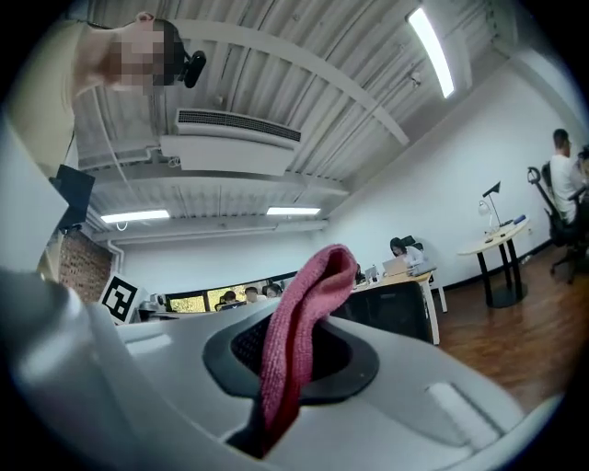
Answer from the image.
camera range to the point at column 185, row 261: 2.60 m.
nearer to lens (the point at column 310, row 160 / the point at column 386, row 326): The point at column 386, row 326.
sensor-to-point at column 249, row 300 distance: 2.16 m.
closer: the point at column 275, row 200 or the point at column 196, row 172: The point at column 196, row 172.
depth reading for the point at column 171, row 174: 1.35 m.
